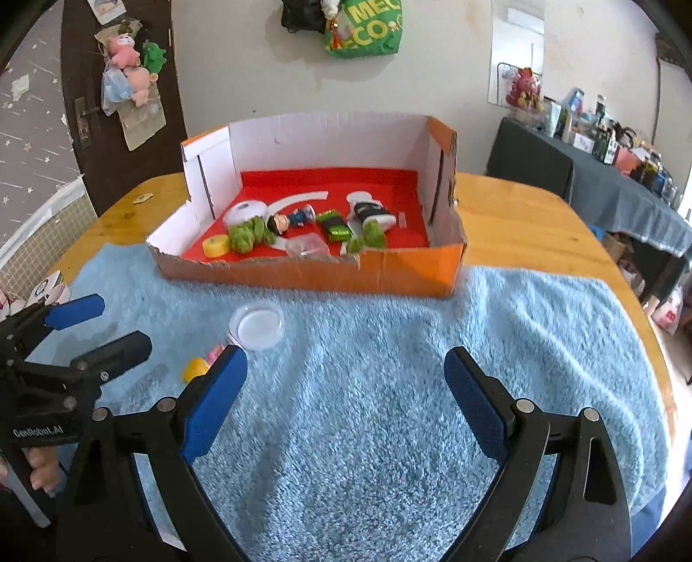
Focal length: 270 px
(1) Depth reading at pixel <339, 206> (mm)?
Solution: 306 millimetres.
(2) What's the extra depth of pixel <168, 332> beyond pixel <501, 414> (mm)?
Solution: 122 millimetres.
(3) Tell me how far it is between pixel <168, 332> and pixel <140, 316>. Answer in mm.
Solution: 48 millimetres.
(4) Camera distance of pixel <394, 291> (mm)?
Solution: 197 millimetres.
(5) Which is nearest the camera out of pixel <140, 316> and pixel <235, 75>?
Solution: Pixel <140, 316>.
(6) Depth reading at pixel <244, 440> (mm)?
Solution: 129 millimetres.
